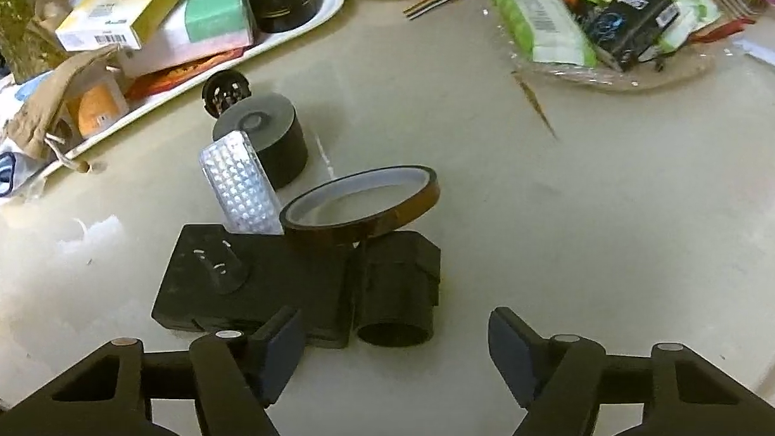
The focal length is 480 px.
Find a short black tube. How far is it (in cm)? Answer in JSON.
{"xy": [399, 294], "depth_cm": 21.2}
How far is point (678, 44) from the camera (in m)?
0.318
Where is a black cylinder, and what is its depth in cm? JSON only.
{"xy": [268, 136], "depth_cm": 28.9}
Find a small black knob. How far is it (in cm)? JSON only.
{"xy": [225, 88], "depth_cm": 35.7}
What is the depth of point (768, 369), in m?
0.188
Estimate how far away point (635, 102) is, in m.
0.320
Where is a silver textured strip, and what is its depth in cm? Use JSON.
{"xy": [239, 182], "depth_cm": 26.9}
